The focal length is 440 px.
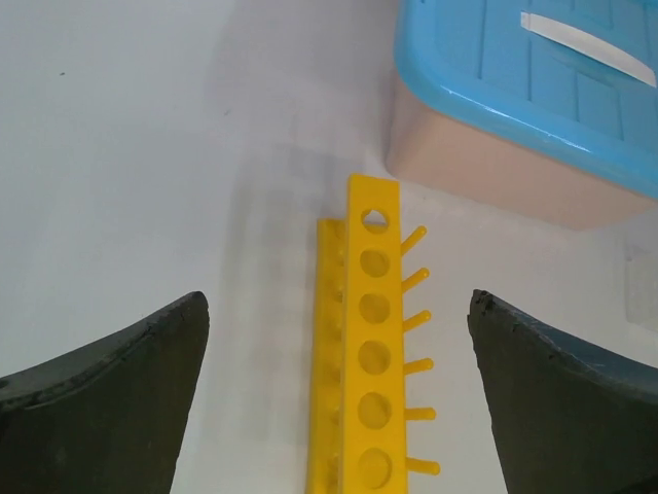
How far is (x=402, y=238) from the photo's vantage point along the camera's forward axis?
1.377ft

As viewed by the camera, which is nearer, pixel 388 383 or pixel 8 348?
pixel 388 383

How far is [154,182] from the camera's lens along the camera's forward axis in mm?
377

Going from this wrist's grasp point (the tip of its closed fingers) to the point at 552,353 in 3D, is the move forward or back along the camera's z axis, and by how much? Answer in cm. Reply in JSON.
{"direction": "back", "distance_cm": 6.0}

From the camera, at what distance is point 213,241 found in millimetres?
371

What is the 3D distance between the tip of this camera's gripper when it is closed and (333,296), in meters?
0.210

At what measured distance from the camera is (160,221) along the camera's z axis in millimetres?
366

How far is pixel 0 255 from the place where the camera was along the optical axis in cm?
32.7

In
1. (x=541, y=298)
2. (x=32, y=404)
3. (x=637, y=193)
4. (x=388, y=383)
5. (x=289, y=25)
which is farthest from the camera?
(x=289, y=25)

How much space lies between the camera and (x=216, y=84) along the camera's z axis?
429mm

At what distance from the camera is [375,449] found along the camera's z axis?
257 millimetres

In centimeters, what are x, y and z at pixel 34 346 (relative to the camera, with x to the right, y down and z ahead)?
(-20.5, 6.9, 31.1)

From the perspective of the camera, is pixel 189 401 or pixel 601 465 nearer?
pixel 601 465

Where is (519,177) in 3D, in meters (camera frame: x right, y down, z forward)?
(0.173, -0.063, 0.394)

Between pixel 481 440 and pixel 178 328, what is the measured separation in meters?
0.332

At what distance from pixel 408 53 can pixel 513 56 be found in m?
0.096

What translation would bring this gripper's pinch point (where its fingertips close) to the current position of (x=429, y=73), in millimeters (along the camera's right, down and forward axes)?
(63, -132, 139)

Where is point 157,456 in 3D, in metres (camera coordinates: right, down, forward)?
(-0.042, 0.051, 0.108)

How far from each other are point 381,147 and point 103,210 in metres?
0.264

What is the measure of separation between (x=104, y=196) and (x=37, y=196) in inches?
1.85

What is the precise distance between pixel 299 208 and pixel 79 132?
0.641 feet

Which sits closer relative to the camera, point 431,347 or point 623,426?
point 623,426

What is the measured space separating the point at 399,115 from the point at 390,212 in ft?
0.451

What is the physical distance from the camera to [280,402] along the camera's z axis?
339mm

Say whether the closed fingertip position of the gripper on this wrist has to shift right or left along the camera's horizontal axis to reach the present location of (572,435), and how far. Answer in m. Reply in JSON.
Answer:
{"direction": "right", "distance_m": 0.043}

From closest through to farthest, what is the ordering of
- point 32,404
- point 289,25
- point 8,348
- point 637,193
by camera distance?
point 32,404 → point 8,348 → point 637,193 → point 289,25

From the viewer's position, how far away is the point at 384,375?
273 mm
